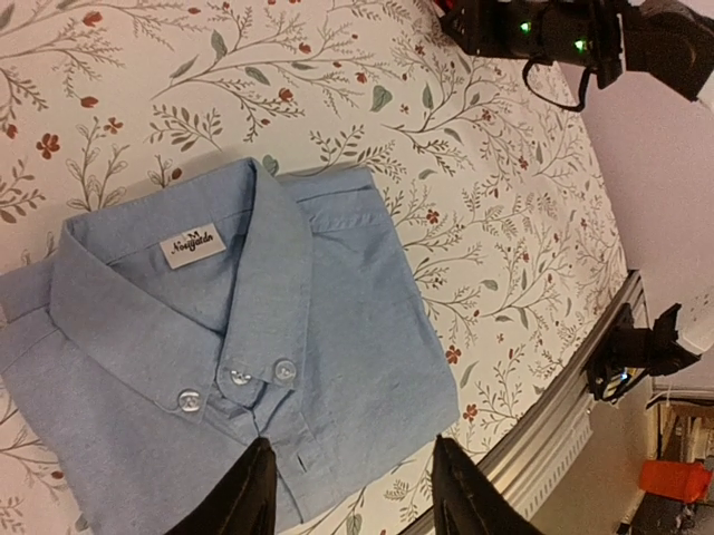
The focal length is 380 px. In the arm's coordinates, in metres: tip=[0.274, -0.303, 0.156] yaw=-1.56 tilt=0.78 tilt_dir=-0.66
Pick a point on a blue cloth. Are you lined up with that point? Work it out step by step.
Blue cloth: at (147, 370)
Where the gripper would land if lowered straight down: (240, 383)
Error right in the image ≈ -0.051 m
Error up in the image ≈ 0.008 m
Image right, in the arm's axes = (cos(yaw), sin(yaw)) = (cos(-1.56), sin(-1.56)) = (0.011, -1.000)
Image up, in the arm's axes = (-sin(yaw), cos(yaw)) = (1.000, 0.011)
Move = error right × image right + error up × image up = -0.051 × (0.011, -1.000) + 0.008 × (1.000, 0.011) = (0.007, 0.051) m
Goal = tip + move = (0.274, -0.303) + (0.007, 0.051) = (0.281, -0.252) m
Distance to move = √(0.007² + 0.051²) = 0.051 m
Lined up (within 0.02 m)? 0.051 ≥ 0.02, so no
